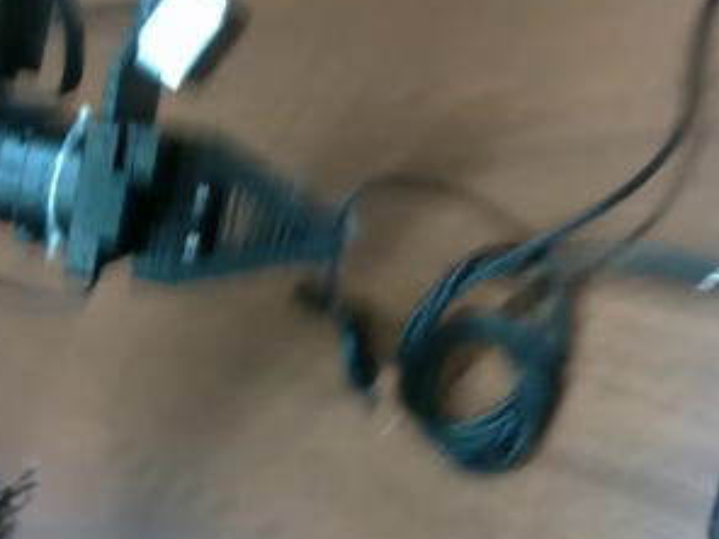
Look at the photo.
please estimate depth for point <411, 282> 18.4 inches
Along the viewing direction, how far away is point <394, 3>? 22.2 inches
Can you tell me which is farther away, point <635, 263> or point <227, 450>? point <227, 450>
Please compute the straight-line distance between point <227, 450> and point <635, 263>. 11.4 inches
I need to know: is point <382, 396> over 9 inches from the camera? yes
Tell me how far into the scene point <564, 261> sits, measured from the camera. 15.9 inches
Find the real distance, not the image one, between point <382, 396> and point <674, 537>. 6.9 inches
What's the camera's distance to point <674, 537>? 13.0 inches
